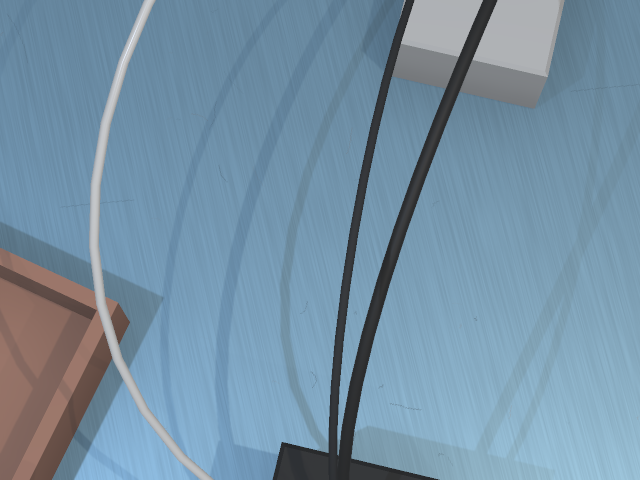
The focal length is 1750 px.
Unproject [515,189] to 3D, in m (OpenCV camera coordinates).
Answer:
(0.102, -0.026, 0.911)

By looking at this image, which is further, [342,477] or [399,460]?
[399,460]

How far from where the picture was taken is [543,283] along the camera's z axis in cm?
90.0

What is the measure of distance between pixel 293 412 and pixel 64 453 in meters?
0.117

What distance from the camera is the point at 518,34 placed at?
0.868 meters

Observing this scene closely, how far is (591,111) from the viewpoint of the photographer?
920 millimetres

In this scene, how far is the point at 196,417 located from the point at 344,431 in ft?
0.671

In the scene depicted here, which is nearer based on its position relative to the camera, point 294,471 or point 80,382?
point 294,471

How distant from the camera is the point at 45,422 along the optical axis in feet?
2.717

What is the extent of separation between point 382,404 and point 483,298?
2.97 inches

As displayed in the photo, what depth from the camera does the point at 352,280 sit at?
0.900 metres

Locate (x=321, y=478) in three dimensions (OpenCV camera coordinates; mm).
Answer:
(1, 105, 770)

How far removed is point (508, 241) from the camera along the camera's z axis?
2.968 ft

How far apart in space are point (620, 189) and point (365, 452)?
0.191 metres

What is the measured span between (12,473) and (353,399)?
0.258 meters

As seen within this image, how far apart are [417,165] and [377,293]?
51 millimetres

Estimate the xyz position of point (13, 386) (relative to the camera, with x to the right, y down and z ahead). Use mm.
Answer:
(-155, 74, 885)

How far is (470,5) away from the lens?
87.1cm

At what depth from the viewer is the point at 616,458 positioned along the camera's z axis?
0.881 metres

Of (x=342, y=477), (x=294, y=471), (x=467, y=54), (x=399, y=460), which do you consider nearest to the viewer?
(x=467, y=54)

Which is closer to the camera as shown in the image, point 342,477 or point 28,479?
point 342,477

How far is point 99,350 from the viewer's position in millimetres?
849

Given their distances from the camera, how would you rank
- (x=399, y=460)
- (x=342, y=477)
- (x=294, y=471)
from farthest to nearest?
(x=399, y=460) > (x=294, y=471) > (x=342, y=477)
